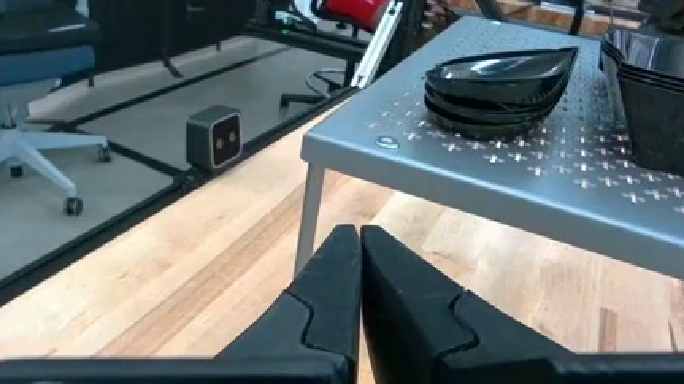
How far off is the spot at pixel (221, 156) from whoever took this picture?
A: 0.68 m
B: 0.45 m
B

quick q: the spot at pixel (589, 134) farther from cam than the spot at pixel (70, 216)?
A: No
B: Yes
A

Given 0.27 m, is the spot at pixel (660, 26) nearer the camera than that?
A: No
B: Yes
A

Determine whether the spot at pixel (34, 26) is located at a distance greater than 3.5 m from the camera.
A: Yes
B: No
B

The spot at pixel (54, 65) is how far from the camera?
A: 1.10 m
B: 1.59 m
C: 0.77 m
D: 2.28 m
B

